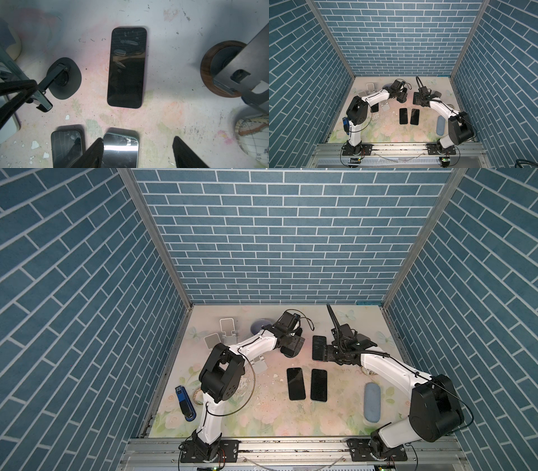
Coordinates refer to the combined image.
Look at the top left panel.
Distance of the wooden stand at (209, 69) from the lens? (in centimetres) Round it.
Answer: 16
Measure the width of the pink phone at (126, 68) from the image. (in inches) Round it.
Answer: 3
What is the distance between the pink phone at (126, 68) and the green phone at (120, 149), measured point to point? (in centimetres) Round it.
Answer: 15
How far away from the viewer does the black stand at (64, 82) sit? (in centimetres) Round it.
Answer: 20
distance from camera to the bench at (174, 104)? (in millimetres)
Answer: 179
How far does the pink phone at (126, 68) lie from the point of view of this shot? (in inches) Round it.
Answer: 7
